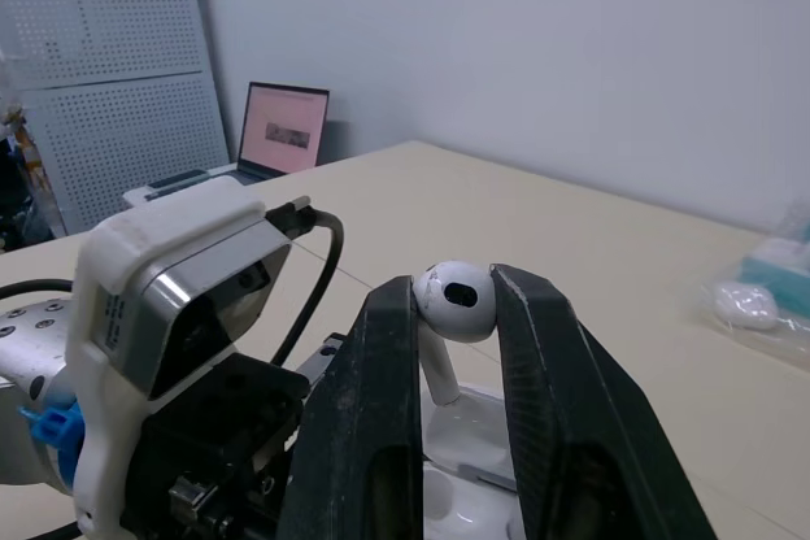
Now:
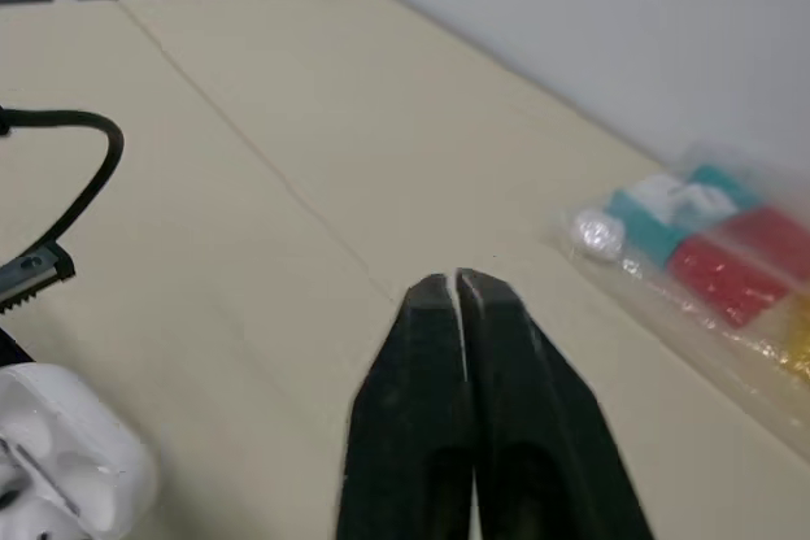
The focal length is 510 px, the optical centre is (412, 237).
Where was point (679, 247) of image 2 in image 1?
out of view
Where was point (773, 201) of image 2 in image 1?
out of view
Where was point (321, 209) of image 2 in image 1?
hidden
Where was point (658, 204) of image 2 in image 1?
[791, 263]
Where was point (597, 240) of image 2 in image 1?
[751, 308]
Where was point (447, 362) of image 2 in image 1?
on the gripper
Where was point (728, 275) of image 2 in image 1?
out of view
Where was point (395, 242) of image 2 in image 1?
hidden
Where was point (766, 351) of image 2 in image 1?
out of view
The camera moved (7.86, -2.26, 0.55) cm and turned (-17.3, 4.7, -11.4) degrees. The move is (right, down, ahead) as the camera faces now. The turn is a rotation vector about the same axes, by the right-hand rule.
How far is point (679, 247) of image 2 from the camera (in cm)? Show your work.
Same point in image 1: out of view, so can't triangulate
Depth by eye ~ 43.3 cm
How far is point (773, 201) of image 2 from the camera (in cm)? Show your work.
Same point in image 1: out of view, so can't triangulate
Depth by eye ~ 50.3 cm
